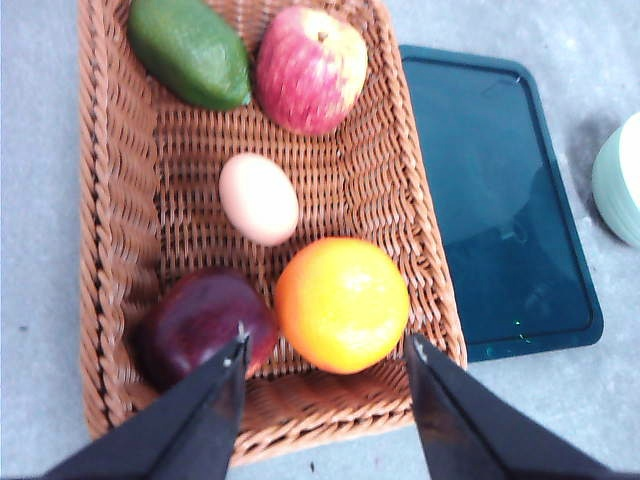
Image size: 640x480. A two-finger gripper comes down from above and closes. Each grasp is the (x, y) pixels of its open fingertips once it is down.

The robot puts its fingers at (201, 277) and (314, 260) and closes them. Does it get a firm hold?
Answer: No

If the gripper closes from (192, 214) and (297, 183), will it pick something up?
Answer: Yes

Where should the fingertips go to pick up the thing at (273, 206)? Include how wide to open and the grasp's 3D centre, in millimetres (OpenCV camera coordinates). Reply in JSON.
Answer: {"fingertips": [[225, 152], [288, 261]], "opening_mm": 82, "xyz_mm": [-49, -21, 294]}

